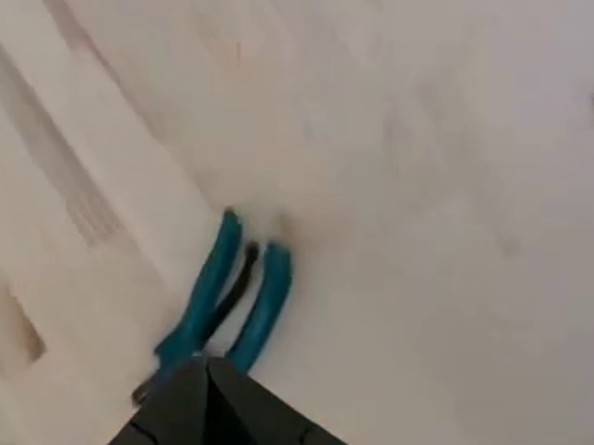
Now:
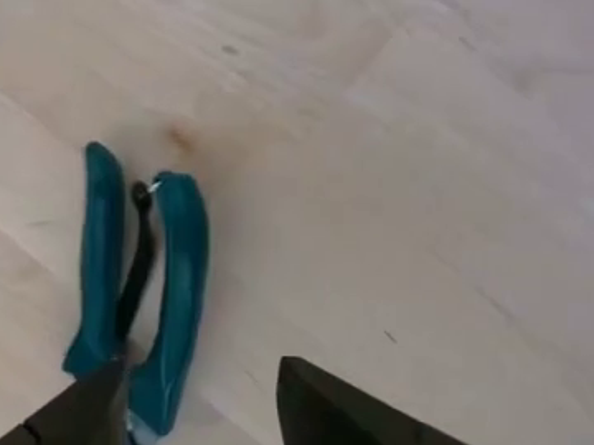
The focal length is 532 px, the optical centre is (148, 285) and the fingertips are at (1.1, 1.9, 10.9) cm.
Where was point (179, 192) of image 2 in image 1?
[278, 260]
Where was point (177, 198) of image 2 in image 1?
[276, 264]
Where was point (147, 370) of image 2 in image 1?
[222, 364]
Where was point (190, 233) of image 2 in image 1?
[277, 288]
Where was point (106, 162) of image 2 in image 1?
[235, 222]
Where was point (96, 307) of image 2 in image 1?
[194, 316]
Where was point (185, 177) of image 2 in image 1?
[286, 248]
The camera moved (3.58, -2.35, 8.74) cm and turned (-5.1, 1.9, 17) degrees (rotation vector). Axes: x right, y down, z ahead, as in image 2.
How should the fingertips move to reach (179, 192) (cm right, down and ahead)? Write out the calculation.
Same point in image 1: (278, 260)
Lens distortion: small
Without the rotation = (278, 260) rotated by (5.1, -1.9, -17) degrees = (241, 179)
Parallax in x = 241 - 179 = 62 px
Pixels from centre = 241 - 148 = 93 px
Depth = (focal length · move right - pixels from centre · move ahead) / parallax = (532 · 3.58 - 93 · 8.74) / 62 = (1904.56 - 812.82) / 62 = 1091.74 / 62 = 17.6 cm
Right of the camera = (x - centre x) · depth / focal length = (179 - 148) · 17.6 / 532 = 1.0 cm
Down from the camera = (y - centre y) · depth / focal length = (192 - 285) · 17.6 / 532 = -3.1 cm
Offset = (right, down, depth) - fingertips = (1.0, -3.1, 17.6) - (1.1, 1.9, 10.9) = (-0.1, -5.0, 6.7) cm
Between the fingers? no
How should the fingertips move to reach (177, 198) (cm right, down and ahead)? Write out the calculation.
Same point in image 1: (276, 264)
Lens distortion: small
Without the rotation = (276, 264) rotated by (5.1, -1.9, -17) degrees = (240, 183)
Parallax in x = 240 - 177 = 63 px
Pixels from centre = 240 - 148 = 92 px
Depth = (focal length · move right - pixels from centre · move ahead) / parallax = (532 · 3.58 - 92 · 8.74) / 63 = (1904.56 - 804.08) / 63 = 1100.48 / 63 = 17.5 cm
Right of the camera = (x - centre x) · depth / focal length = (177 - 148) · 17.5 / 532 = 1.0 cm
Down from the camera = (y - centre y) · depth / focal length = (198 - 285) · 17.5 / 532 = -2.9 cm
Offset = (right, down, depth) - fingertips = (1.0, -2.9, 17.5) - (1.1, 1.9, 10.9) = (-0.1, -4.8, 6.6) cm
Between the fingers? no
